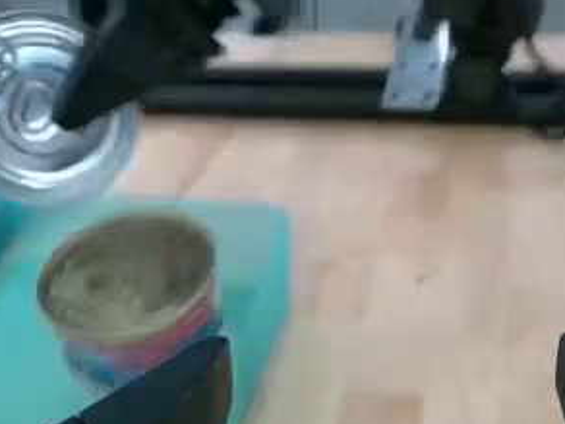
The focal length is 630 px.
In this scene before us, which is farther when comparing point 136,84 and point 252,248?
point 252,248

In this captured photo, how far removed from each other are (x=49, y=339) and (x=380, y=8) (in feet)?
7.95

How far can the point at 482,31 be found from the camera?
0.52 meters

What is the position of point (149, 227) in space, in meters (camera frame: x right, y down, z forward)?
(-0.067, 0.008, 0.329)

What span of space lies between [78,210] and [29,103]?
18.4 cm

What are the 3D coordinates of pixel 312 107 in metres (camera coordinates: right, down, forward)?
(0.030, -0.098, 0.602)

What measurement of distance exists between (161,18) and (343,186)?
264 millimetres

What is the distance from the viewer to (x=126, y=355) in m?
0.29

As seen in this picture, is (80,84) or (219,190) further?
(219,190)

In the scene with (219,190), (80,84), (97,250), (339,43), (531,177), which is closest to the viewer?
(80,84)

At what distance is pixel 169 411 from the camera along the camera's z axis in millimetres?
77

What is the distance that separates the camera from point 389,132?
1.887ft

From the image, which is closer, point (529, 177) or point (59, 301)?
point (59, 301)

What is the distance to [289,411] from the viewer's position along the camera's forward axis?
0.37 metres

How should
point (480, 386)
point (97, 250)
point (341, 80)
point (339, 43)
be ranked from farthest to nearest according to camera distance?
point (339, 43)
point (341, 80)
point (480, 386)
point (97, 250)

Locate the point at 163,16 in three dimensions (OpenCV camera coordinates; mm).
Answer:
(-53, -88, 294)

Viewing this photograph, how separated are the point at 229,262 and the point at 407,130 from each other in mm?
225

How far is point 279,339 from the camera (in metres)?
0.42

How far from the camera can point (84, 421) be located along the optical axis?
0.244ft

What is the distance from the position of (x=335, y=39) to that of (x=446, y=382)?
45.3cm

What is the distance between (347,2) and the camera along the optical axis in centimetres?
268.6

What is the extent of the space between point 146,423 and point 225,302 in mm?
374

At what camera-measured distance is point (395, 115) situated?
1.904ft
